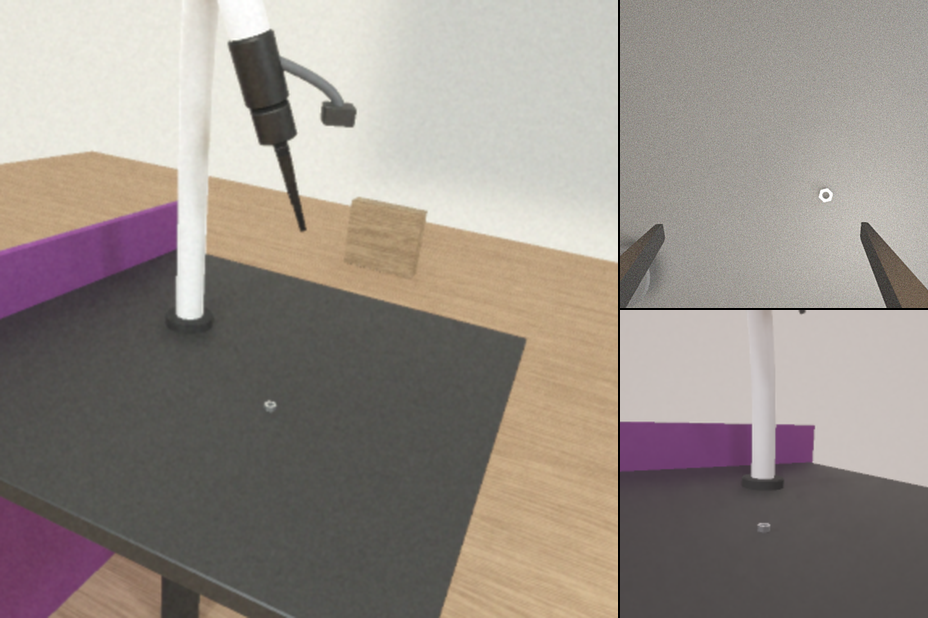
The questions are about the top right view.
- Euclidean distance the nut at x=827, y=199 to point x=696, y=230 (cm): 19.6
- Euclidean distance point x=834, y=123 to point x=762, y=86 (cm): 11.4
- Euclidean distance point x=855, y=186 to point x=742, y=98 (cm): 20.1
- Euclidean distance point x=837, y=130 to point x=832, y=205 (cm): 10.2
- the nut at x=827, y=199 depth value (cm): 40.3
